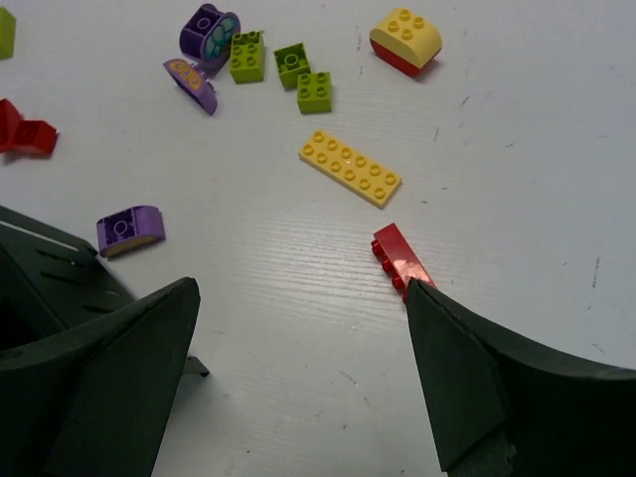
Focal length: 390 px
[request] If the photo is rotated 180 degrees, on which side of the lime green lego at column 248, row 47 does the yellow lego at column 361, row 174 appear, left or right?
[reply] Left
[request] In Hebrew reading order, which of the yellow lego at column 361, row 174 or the lime green lego at column 248, row 47 would be read first?
[reply] The yellow lego
